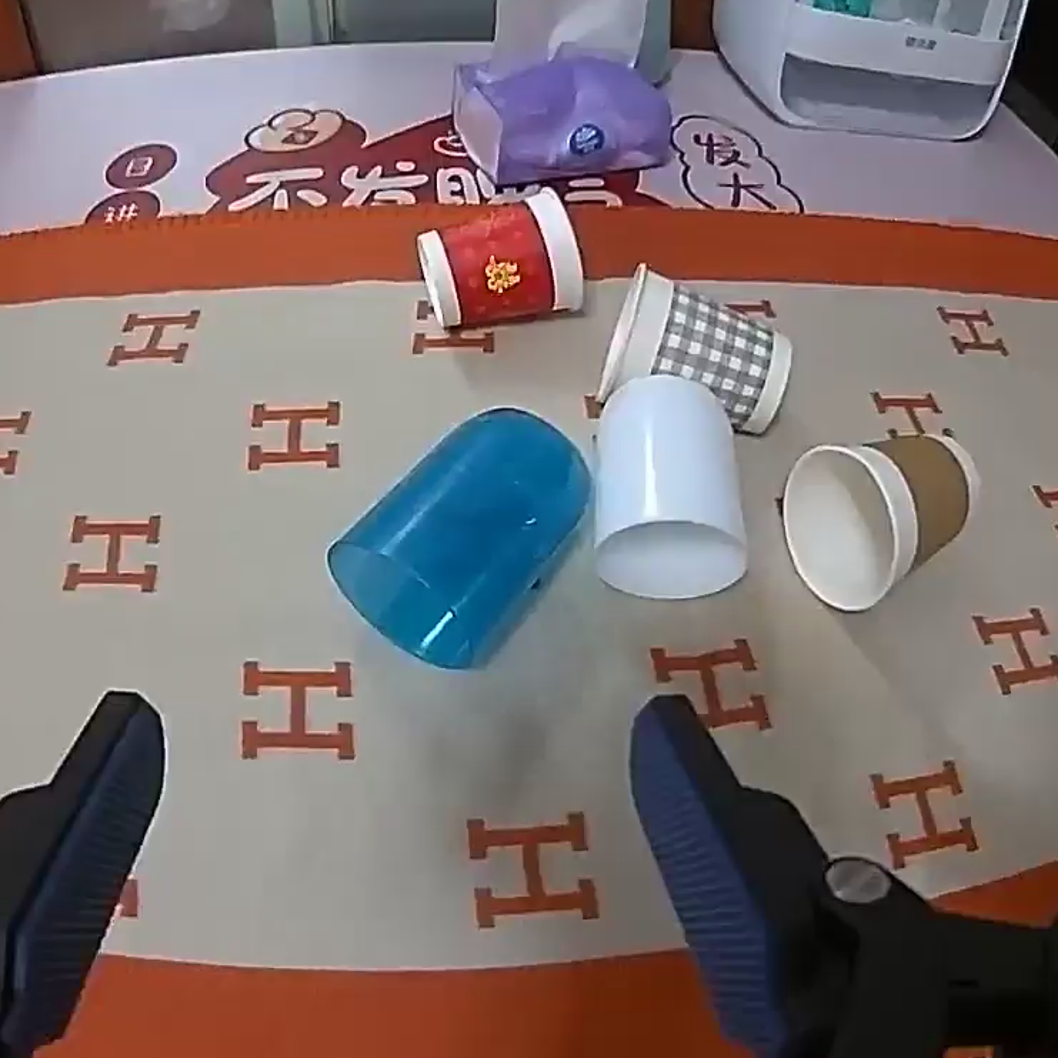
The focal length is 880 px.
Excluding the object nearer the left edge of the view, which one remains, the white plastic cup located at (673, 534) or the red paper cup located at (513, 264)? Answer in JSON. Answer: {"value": "the white plastic cup"}
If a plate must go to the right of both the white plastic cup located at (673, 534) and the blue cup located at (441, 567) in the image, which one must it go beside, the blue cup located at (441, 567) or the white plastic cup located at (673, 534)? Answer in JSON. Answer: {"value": "the white plastic cup"}
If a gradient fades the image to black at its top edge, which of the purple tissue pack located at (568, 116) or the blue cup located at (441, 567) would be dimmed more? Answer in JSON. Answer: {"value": "the purple tissue pack"}
